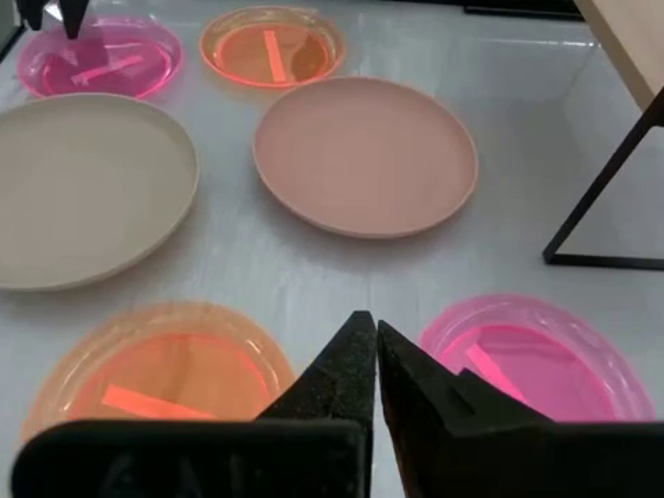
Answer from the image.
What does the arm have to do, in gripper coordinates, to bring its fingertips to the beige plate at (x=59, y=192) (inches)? 8.7 inches to the left, 1.0 inches down and 9.8 inches forward
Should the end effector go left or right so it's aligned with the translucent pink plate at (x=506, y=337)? right
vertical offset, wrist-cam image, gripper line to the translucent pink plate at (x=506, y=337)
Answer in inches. 4.4 inches down
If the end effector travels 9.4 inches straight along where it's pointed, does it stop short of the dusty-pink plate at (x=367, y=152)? yes
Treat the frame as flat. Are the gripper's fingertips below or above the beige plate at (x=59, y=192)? below
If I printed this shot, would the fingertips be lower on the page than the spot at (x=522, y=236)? yes
